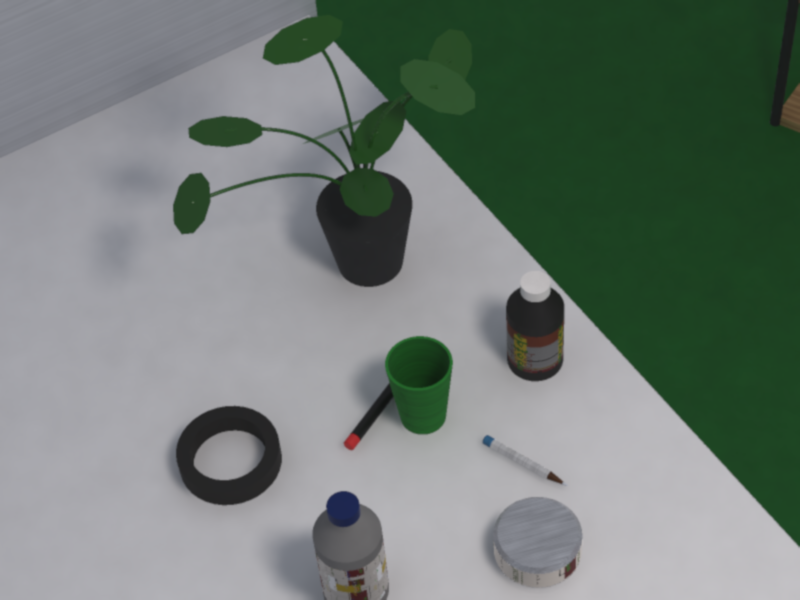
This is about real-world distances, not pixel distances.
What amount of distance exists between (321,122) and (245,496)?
53.1 cm

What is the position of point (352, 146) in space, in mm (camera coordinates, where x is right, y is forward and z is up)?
(-49, 1794, 158)

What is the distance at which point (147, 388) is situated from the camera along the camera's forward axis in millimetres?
1839

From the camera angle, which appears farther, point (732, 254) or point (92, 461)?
point (732, 254)

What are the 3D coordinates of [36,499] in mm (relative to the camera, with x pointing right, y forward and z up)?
(-367, 1760, -202)

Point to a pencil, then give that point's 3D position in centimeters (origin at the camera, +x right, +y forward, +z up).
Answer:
[521, 459], at (12.2, 174.4, -16.0)

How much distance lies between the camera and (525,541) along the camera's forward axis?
1.66m

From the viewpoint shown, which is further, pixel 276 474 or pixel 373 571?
pixel 276 474

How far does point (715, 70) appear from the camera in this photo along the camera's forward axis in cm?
302.9

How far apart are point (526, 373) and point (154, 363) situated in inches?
15.63

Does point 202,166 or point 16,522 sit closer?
point 16,522

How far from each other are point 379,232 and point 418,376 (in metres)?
0.16

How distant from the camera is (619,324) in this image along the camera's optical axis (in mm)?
2693

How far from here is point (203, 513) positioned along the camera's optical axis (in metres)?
1.74

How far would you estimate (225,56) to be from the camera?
7.065 feet

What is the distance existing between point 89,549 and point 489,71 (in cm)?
156.0

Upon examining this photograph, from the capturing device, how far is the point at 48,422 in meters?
1.82

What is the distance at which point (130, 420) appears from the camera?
1.81 metres
